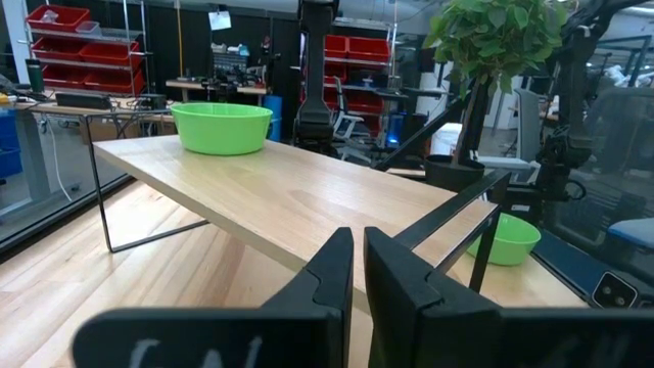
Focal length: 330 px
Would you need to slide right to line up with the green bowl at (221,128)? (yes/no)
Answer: No
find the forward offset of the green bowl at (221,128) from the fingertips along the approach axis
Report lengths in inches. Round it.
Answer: Roughly 10 inches ahead of the tips.
